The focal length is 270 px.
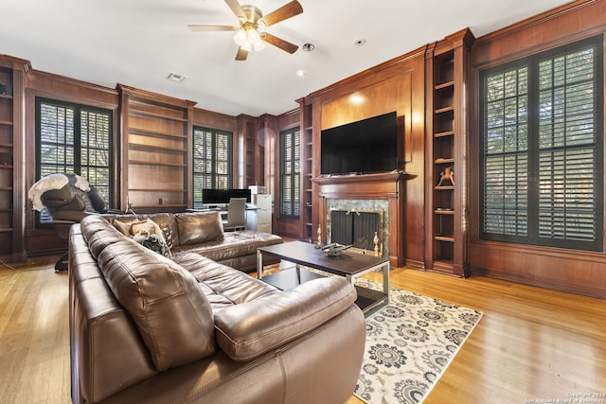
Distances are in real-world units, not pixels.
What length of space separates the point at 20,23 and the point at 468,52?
17.3 ft

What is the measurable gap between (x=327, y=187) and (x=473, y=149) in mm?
2232

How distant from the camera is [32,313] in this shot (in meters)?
2.32

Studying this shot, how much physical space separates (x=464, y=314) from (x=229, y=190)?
509 cm

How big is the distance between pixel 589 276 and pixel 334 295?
3185mm

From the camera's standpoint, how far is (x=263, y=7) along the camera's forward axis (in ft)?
9.05

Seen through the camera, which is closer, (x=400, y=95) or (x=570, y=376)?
(x=570, y=376)

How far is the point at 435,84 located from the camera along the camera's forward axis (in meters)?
3.58

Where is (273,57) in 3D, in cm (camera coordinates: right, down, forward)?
(-41, -201, 375)

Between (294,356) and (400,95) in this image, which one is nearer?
(294,356)

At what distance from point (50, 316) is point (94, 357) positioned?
236cm

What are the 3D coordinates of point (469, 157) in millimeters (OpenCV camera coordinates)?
(2090, -560, 3400)

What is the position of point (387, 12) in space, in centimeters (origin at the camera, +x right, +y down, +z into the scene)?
(89, -199, 283)

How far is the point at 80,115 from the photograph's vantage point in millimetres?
4695

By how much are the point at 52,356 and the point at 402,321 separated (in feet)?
8.11

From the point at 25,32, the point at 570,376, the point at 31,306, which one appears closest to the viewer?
the point at 570,376

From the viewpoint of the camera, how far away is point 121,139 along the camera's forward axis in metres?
4.92

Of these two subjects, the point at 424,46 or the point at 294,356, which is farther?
the point at 424,46

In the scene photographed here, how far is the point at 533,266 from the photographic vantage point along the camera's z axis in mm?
3020

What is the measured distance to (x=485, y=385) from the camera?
1491 millimetres

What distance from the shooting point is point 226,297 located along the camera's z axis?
1687mm

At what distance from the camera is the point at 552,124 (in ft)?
9.52

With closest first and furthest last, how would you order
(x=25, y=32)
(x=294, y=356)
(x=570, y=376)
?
1. (x=294, y=356)
2. (x=570, y=376)
3. (x=25, y=32)
